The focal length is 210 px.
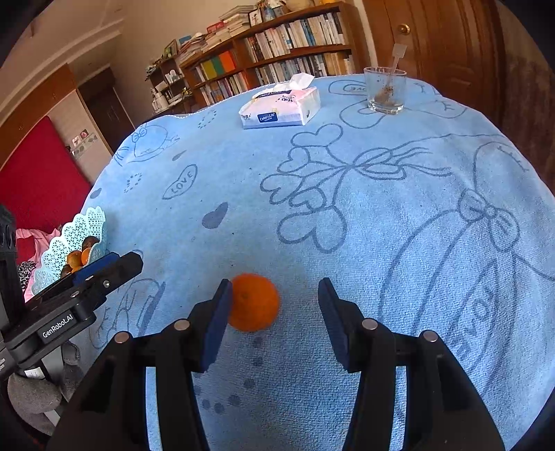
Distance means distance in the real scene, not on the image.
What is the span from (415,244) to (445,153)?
0.147 m

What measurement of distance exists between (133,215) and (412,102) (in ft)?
1.752

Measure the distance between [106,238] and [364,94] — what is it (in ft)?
1.721

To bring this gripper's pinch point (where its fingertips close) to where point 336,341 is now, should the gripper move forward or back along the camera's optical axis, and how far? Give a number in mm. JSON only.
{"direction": "back", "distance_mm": 50}

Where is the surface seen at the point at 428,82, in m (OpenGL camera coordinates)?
(0.860, 0.828, -0.750)

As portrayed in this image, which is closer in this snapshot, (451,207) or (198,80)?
(451,207)

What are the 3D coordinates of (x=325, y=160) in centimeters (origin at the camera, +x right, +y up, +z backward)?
(5.8, 7.9, -23.5)

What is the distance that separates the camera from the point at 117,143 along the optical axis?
12.672 ft

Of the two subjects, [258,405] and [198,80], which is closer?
[258,405]

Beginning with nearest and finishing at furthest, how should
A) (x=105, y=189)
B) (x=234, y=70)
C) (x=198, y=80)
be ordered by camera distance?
(x=105, y=189), (x=234, y=70), (x=198, y=80)

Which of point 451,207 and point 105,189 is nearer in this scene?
point 451,207

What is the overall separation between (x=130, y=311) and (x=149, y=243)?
0.096 m

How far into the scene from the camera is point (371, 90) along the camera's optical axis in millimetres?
277

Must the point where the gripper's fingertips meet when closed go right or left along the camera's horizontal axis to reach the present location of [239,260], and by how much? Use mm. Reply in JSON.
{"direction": "left", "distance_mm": 32}

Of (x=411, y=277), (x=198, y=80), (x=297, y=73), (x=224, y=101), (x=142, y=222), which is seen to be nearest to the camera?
(x=411, y=277)

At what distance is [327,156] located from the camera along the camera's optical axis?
0.238 metres

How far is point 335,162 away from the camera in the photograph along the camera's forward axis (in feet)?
0.745

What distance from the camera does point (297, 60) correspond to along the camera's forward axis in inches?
40.40

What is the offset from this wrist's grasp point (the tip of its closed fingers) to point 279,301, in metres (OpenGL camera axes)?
(0.001, -0.012, -0.007)

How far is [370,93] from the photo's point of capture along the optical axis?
0.284 meters

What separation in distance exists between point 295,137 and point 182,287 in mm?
245

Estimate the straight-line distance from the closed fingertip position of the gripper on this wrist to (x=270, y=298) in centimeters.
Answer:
0.9

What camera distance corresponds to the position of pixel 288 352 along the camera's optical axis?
120 millimetres

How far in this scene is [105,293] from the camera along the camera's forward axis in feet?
0.353

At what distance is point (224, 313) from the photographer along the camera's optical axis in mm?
99

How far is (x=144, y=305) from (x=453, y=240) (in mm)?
286

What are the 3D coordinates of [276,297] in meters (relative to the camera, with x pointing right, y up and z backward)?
(0.001, -0.045, -0.135)
